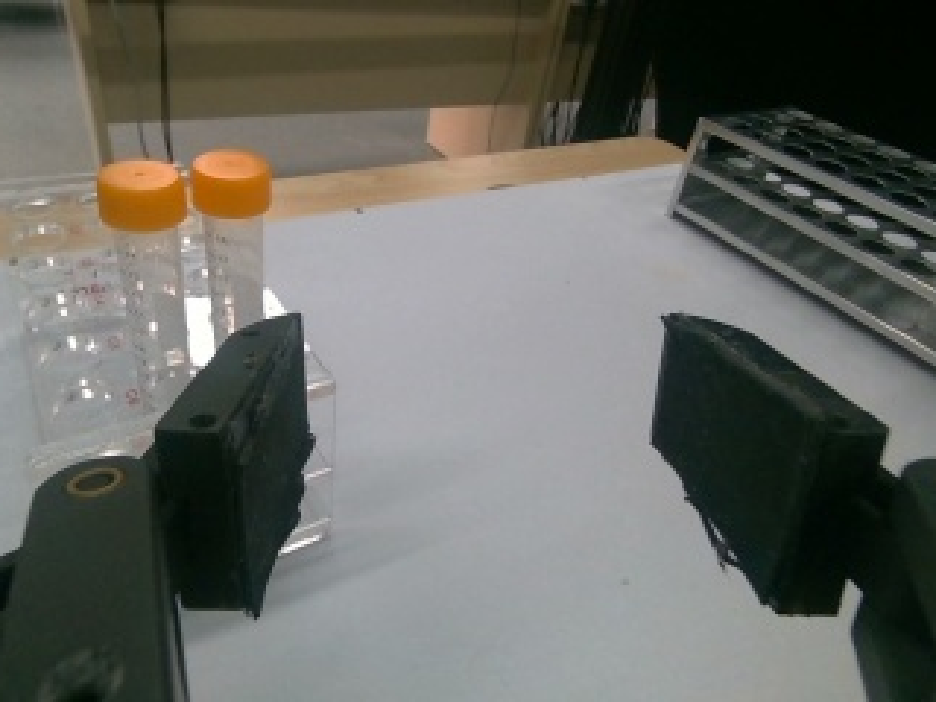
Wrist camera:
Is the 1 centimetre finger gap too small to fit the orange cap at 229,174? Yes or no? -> yes
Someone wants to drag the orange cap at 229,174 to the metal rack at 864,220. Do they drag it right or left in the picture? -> right
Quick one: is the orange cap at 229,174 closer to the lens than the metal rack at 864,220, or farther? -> closer
